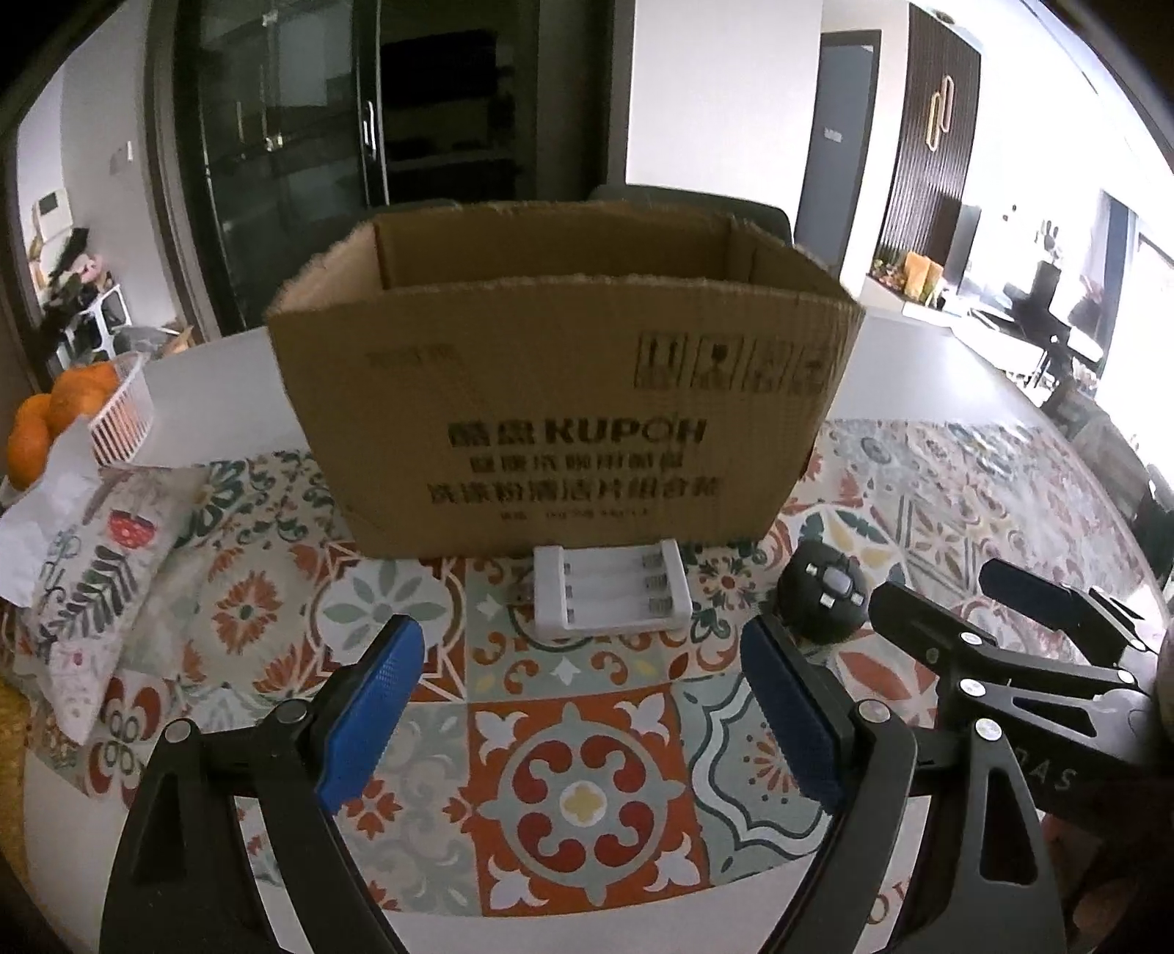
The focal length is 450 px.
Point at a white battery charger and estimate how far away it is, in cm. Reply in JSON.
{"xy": [611, 593], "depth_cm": 21.9}
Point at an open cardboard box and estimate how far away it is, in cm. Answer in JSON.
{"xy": [566, 412], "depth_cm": 16.9}
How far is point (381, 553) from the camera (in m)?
0.23
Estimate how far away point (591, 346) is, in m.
0.15
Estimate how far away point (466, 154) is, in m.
1.22
